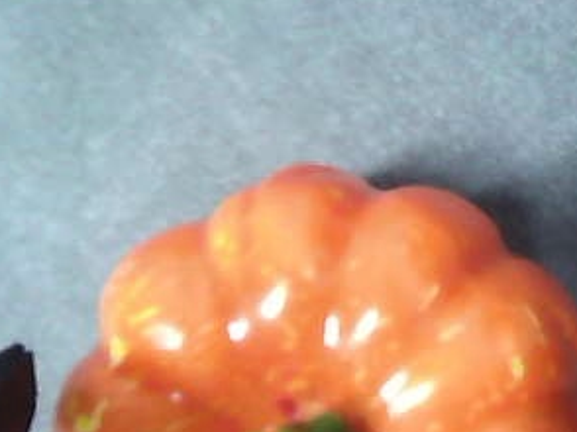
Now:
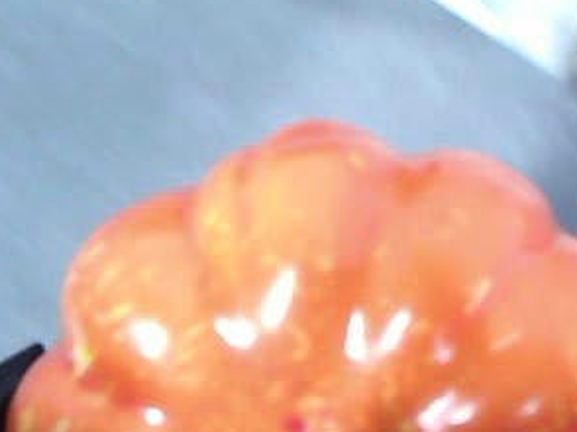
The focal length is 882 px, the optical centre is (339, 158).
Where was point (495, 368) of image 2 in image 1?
moved
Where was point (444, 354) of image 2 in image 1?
moved
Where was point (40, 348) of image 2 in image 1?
on the gripper
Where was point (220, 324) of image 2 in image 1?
moved
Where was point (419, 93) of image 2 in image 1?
out of view
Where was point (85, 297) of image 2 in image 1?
moved
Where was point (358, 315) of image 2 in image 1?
moved
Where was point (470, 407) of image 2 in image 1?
moved
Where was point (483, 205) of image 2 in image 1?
moved
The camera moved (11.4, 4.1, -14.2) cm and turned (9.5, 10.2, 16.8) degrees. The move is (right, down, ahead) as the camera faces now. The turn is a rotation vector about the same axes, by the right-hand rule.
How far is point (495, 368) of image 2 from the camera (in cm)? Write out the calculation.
In image 1: it moved, so can't triangulate
Depth ≈ 8.8 cm
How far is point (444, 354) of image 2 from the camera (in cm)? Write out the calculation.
In image 1: it moved, so can't triangulate
Depth ≈ 8.9 cm
